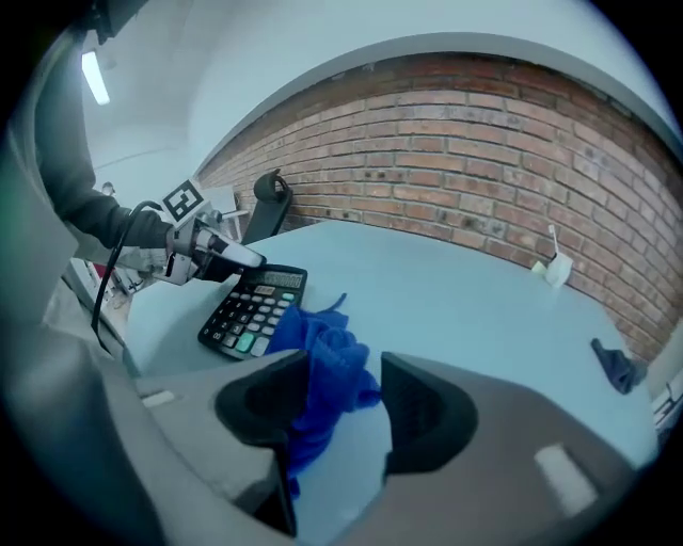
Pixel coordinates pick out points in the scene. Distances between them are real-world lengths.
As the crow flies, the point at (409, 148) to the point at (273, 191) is 0.62 m.
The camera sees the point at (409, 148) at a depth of 0.46 m.
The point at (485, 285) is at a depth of 0.30 m.
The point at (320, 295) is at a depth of 0.28 m.
